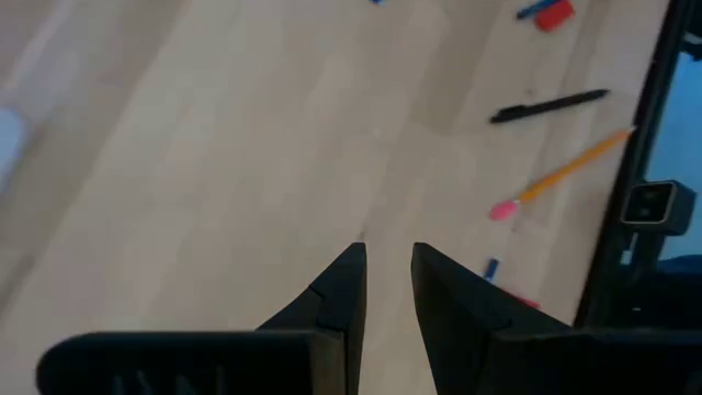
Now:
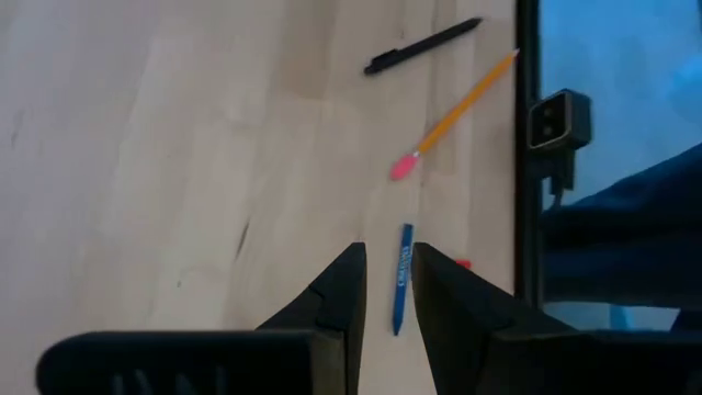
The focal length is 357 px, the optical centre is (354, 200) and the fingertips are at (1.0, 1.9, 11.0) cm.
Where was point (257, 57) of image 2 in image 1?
[403, 92]
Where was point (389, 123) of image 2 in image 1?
[500, 170]
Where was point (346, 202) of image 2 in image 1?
[447, 229]
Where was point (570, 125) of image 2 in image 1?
[668, 215]
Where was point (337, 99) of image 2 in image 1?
[460, 140]
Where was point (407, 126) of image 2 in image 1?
[513, 175]
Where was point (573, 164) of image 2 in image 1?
[660, 248]
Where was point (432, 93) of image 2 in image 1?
[543, 151]
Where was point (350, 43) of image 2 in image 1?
[485, 93]
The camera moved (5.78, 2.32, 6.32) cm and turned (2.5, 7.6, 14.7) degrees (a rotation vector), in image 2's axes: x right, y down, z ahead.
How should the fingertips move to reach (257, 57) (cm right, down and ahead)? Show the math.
Match in image 1: (403, 92)
Lens distortion: small
Without the rotation = (403, 92) rotated by (-2.5, -7.6, -14.7) degrees = (329, 106)
Disparity in x = 329 - 257 = 72 px
Pixels from centre = 329 - 354 = -25 px
Depth = (focal length · move right - pixels from centre · move ahead) / disparity = (357 · 5.78 - (-25) · 6.32) / 72 = (2063.46 - (-158)) / 72 = 2221.46 / 72 = 30.9 cm
Right of the camera ≈ -8.4 cm
Down from the camera ≈ -12.5 cm
Offset = (right, down, depth) - fingertips = (-8.4, -12.5, 30.9) - (1.0, 1.9, 11.0) = (-9.4, -14.4, 19.9) cm
Between the fingers? no
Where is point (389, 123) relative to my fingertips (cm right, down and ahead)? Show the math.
Match in image 1: (500, 170)
Lens distortion: small
Without the rotation = (500, 170) rotated by (-2.5, -7.6, -14.7) degrees = (438, 158)
Disparity in x = 438 - 389 = 49 px
Pixels from centre = 438 - 354 = 84 px
Depth = (focal length · move right - pixels from centre · move ahead) / disparity = (357 · 5.78 - 84 · 6.32) / 49 = (2063.46 - 530.88) / 49 = 1532.58 / 49 = 31.3 cm
Right of the camera = (x - centre x) · depth / focal length = (389 - 354) · 31.3 / 357 = 3.1 cm
Down from the camera = (y - centre y) · depth / focal length = (123 - 200) · 31.3 / 357 = -6.8 cm
Offset = (right, down, depth) - fingertips = (3.1, -6.8, 31.3) - (1.0, 1.9, 11.0) = (2.1, -8.7, 20.3) cm
Between the fingers? no
